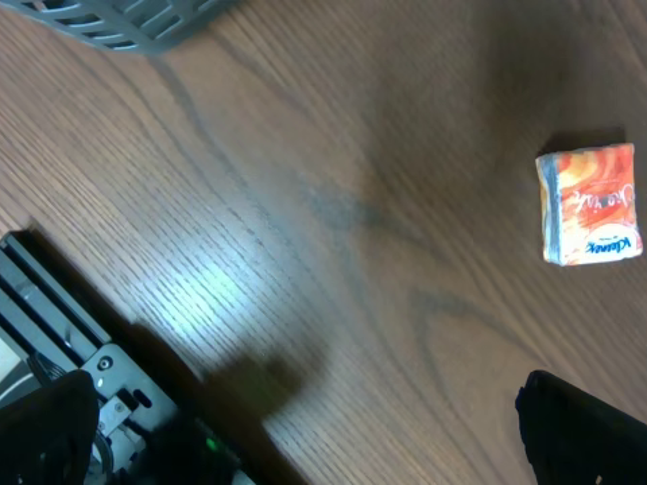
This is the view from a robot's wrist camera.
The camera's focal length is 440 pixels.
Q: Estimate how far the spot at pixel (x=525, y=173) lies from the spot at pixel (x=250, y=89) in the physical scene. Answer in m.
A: 0.200 m.
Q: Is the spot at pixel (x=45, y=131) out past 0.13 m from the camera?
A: Yes.
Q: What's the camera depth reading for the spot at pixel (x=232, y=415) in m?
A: 0.323 m.
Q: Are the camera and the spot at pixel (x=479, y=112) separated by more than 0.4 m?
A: No.
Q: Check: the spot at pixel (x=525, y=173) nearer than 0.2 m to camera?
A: No.
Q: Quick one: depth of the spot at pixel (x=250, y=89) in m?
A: 0.306 m.
